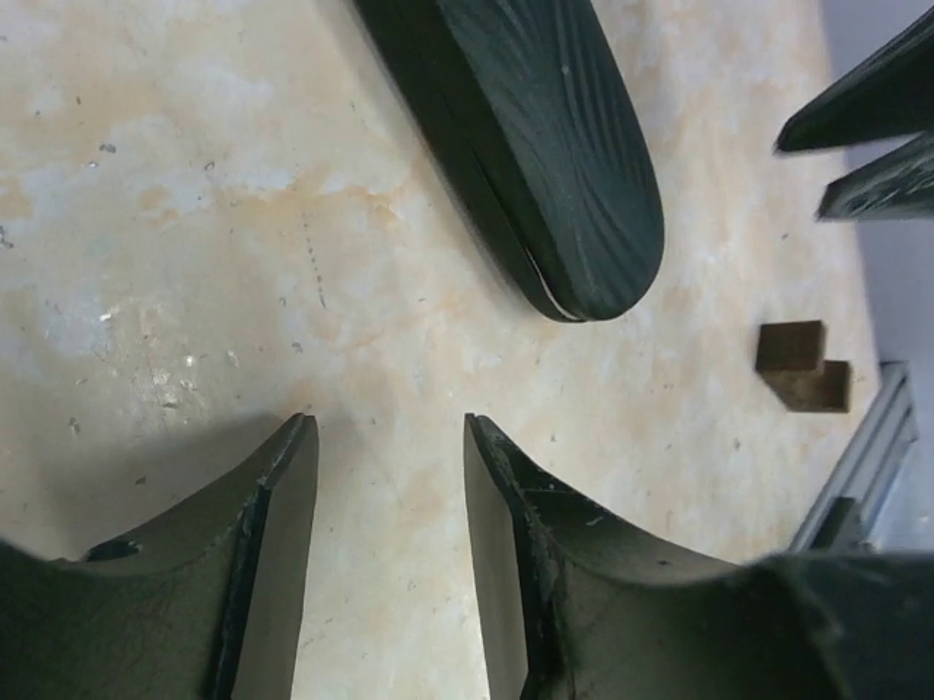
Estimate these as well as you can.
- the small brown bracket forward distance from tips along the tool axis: 4.9 inches.
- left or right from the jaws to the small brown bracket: Right.
